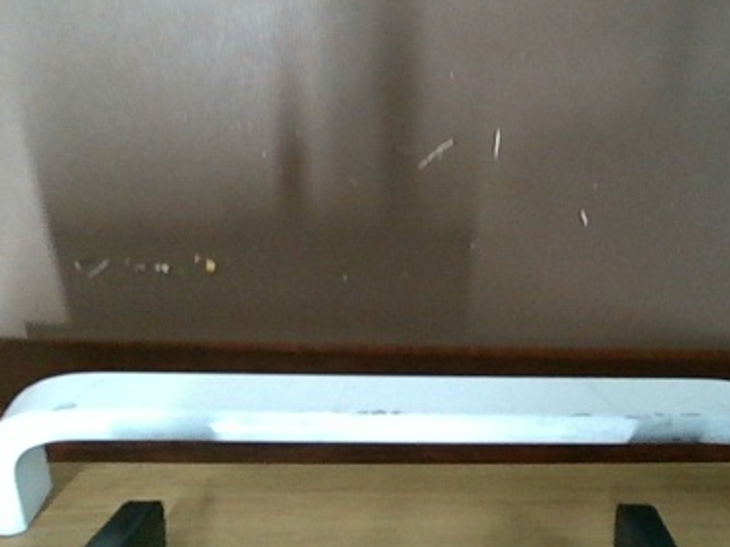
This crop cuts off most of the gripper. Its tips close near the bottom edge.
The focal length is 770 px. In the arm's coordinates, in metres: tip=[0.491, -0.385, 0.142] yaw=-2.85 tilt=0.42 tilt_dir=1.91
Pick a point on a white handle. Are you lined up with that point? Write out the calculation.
White handle: pixel (398, 414)
Going straight down, the gripper lands at: (393, 525)
Offset right in the image: about 0.002 m
Offset up in the image: about 0.028 m
Image right, in the arm's axes = (cos(yaw), sin(yaw)) = (cos(-2.85), sin(-2.85)) = (-0.958, -0.287)
Image up, in the arm's axes = (-sin(yaw), cos(yaw)) = (0.287, -0.958)
Move = offset right * image right + offset up * image up = 0.002 * (-0.958, -0.287) + 0.028 * (0.287, -0.958) = (0.006, -0.027) m
New position = tip + move = (0.491, -0.385) + (0.006, -0.027) = (0.497, -0.412) m
Length of the move = sqrt(0.006^2 + (-0.027)^2) = 0.028 m
Lined up (within 0.02 m)? 0.028 >= 0.02, so no
